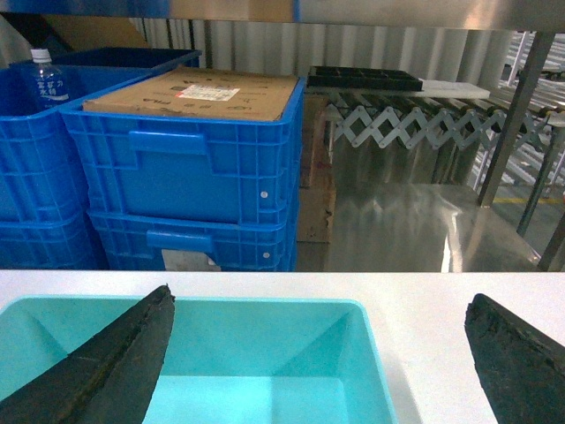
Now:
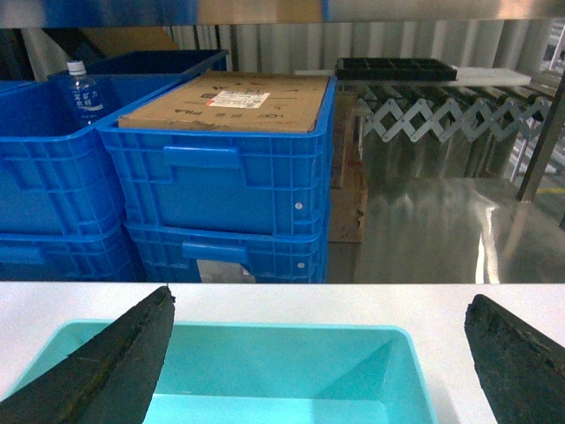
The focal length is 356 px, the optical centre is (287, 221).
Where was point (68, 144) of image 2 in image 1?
[28, 124]
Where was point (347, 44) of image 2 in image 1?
[320, 53]
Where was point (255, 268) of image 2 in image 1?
[220, 258]
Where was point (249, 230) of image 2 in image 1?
[215, 218]
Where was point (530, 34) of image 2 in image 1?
[489, 54]
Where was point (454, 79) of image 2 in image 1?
[419, 89]
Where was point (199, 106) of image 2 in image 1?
[168, 97]
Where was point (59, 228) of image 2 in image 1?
[16, 213]
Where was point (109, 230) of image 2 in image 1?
[71, 217]
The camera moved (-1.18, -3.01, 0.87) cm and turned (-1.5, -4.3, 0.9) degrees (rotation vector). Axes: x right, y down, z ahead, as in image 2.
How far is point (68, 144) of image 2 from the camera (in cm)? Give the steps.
Same point in image 1: (28, 124)
Lens distortion: small
Corrected for the turn = (28, 124) rotated by (1.5, 4.3, -0.9) degrees = (64, 123)
Parallax in y = 123 - 144 = -21 px
Pixels from centre = 123 - 221 = -98 px
Depth = (focal length · move down - pixels from centre · move ahead) / parallax = (356 · (-3.01) - (-98) · 0.87) / (-21) = (-1071.56 - (-85.26)) / (-21) = -986.3 / (-21) = 47.0 cm
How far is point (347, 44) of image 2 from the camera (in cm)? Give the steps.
Same point in image 1: (320, 53)
Lens distortion: small
Corrected for the turn = (320, 53) rotated by (1.5, 4.3, -0.9) degrees = (345, 39)
Parallax in y = 39 - 44 = -5 px, too small to triangulate
Depth by eye ≈ 181.8 cm
